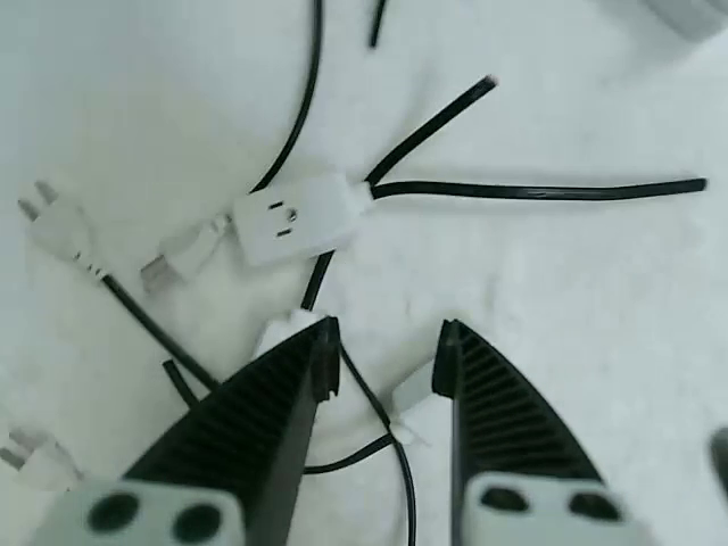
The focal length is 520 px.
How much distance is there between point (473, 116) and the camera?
20.9cm

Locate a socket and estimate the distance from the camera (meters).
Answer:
[294,220], 0.219 meters

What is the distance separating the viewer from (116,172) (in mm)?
237

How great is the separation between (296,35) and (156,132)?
0.075m

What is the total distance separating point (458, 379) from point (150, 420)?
0.196m

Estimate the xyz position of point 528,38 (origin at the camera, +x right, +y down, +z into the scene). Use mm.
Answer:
(66, -89, 202)

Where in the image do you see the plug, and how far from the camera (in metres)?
[51, 222], 0.245 metres

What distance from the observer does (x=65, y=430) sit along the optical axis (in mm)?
261

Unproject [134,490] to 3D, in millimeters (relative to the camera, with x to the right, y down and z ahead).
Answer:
(-32, 33, 75)

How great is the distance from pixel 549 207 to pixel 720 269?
6.9 centimetres

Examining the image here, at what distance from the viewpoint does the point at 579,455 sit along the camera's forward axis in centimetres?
8.2

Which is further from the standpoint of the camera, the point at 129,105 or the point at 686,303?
the point at 129,105

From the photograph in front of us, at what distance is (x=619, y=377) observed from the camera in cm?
21.4

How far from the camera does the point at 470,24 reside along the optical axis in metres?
0.204

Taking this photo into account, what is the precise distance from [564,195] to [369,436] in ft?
0.438

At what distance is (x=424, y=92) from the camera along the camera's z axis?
21.1 centimetres

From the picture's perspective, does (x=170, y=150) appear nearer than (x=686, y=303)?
No

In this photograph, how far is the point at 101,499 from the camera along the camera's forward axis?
73mm
